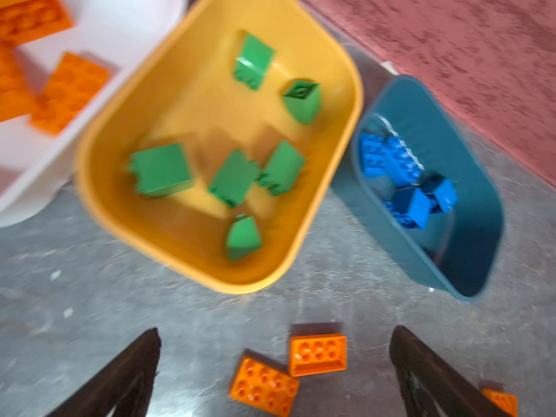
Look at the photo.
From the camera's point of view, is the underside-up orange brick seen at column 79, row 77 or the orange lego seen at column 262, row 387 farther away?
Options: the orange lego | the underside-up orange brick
the orange lego
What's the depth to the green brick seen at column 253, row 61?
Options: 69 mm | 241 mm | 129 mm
241 mm
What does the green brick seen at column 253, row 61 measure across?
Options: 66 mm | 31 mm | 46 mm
31 mm
